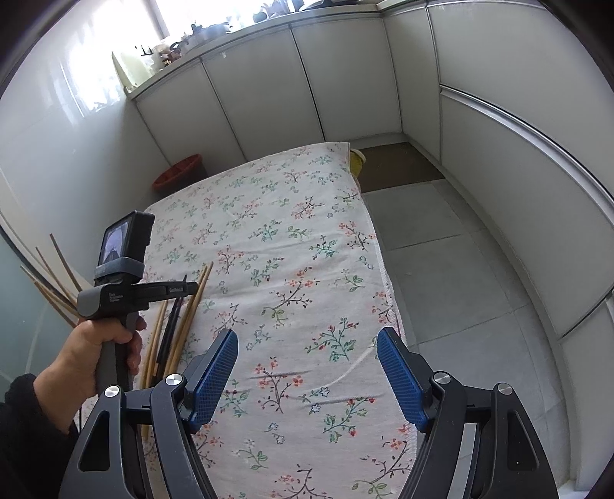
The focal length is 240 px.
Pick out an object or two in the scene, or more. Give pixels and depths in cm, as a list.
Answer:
- chopsticks (180, 326): 29.0 cm

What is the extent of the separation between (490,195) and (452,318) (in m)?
0.37

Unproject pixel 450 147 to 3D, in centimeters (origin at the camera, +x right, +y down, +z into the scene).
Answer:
(48.7, -42.0, 62.3)

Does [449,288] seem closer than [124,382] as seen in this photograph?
No

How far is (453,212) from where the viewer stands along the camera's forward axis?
696 millimetres

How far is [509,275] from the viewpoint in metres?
0.50

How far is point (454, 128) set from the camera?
1.786 feet

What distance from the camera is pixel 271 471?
15.9 centimetres

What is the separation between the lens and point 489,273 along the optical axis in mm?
529

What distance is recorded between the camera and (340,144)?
531 millimetres

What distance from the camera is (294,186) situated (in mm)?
423

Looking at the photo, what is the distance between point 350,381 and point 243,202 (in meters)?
0.38

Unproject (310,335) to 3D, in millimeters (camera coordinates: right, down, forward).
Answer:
(2, 68, 241)

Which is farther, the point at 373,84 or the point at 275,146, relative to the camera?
the point at 275,146

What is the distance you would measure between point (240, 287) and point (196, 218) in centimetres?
25.1

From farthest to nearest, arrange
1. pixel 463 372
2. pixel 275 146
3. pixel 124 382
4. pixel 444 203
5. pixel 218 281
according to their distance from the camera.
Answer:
pixel 275 146, pixel 444 203, pixel 463 372, pixel 218 281, pixel 124 382

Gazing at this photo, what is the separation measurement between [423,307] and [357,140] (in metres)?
0.88

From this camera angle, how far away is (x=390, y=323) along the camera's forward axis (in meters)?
0.23
